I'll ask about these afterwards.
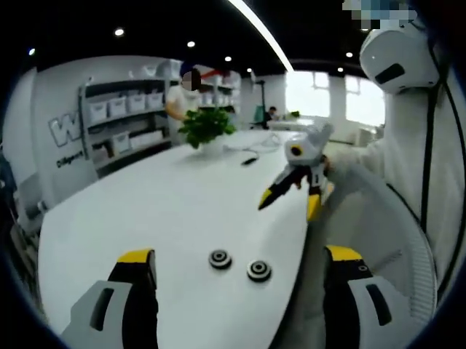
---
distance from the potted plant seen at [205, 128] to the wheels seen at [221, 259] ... 74.4 centimetres.
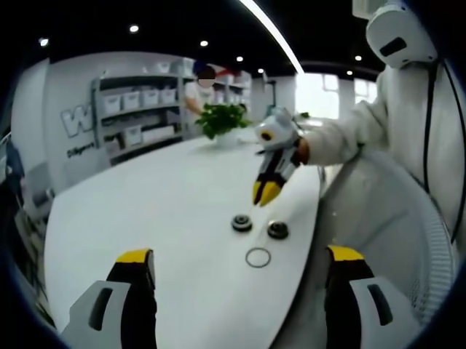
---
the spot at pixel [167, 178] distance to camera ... 58.8 centimetres.
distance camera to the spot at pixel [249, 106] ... 485.4 centimetres.
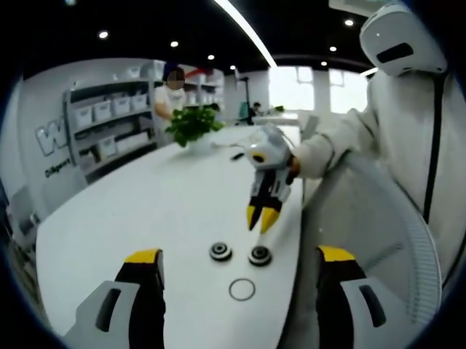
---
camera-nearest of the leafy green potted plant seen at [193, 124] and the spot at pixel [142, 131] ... The leafy green potted plant seen at [193, 124].
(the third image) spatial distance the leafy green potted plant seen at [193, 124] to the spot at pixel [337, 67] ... 557.2 centimetres.
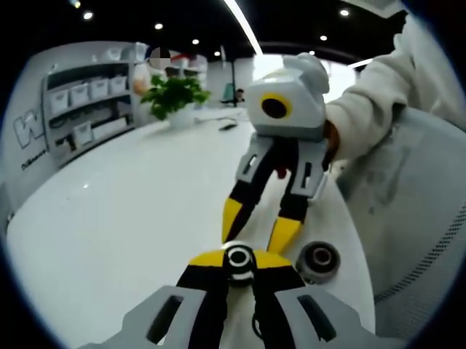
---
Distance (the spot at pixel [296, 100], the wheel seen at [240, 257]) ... 13.8 centimetres.
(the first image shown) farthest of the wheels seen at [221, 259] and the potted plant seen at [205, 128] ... The potted plant.
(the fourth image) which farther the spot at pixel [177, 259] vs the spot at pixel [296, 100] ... The spot at pixel [177, 259].
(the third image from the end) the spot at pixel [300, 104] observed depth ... 450.7 centimetres.
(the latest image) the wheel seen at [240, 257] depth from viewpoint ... 11.7 centimetres.
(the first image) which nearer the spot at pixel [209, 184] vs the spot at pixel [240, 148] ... The spot at pixel [209, 184].
